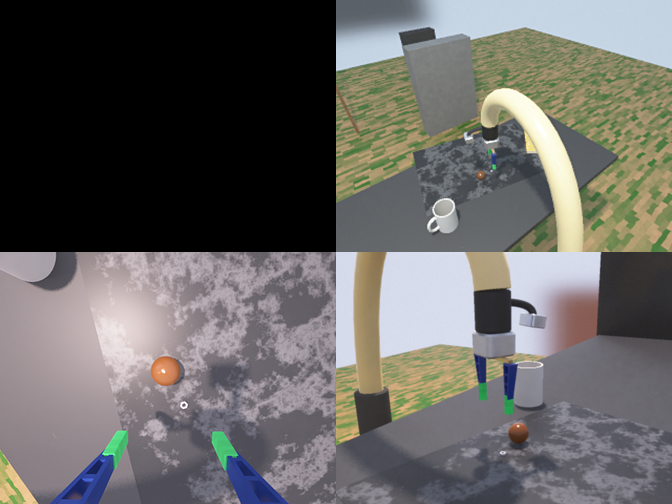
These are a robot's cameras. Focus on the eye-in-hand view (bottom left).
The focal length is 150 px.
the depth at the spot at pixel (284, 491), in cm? ~25.7 centimetres
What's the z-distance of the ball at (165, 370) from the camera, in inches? ~7.2 inches
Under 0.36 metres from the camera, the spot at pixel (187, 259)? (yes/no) yes
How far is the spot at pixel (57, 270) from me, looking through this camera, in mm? ~202 millimetres
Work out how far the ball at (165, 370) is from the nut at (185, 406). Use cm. ~7.5 centimetres
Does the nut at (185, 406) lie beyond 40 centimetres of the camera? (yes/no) no
